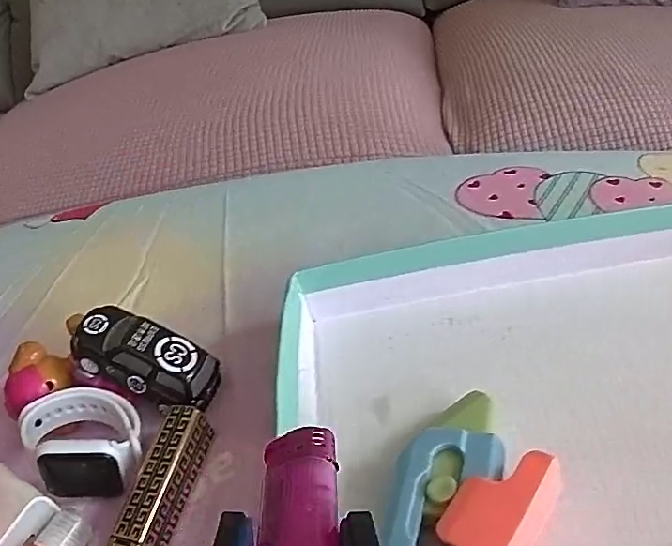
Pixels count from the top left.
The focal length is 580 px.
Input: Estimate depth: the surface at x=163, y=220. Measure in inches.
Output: Estimated at 15.6 in.
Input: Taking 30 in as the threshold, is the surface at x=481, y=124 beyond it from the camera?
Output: nope
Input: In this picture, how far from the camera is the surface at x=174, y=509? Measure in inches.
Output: Looks like 8.3 in.
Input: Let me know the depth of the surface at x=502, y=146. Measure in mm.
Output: Estimated at 457 mm.
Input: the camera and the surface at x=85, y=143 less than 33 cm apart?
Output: nope
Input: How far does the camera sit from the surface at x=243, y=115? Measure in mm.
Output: 528 mm, roughly.
